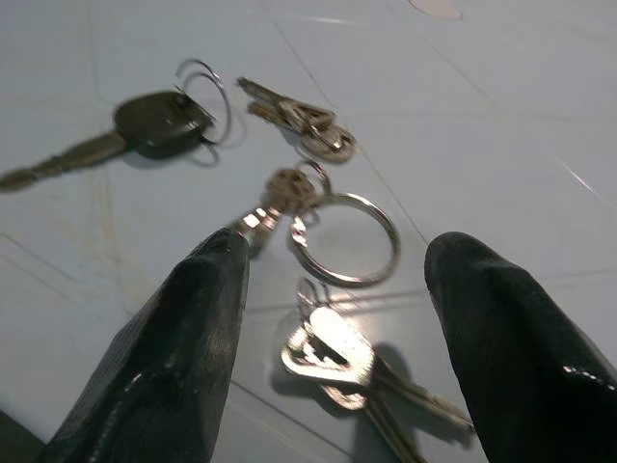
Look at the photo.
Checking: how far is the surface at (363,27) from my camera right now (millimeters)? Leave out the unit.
278

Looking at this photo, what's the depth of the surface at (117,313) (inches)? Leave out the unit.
4.4

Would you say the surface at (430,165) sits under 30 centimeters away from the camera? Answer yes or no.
Yes

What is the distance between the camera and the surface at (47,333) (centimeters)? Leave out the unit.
10.4

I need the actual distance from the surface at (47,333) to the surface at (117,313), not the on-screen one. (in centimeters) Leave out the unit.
1.7

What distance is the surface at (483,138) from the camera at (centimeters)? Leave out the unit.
20.9

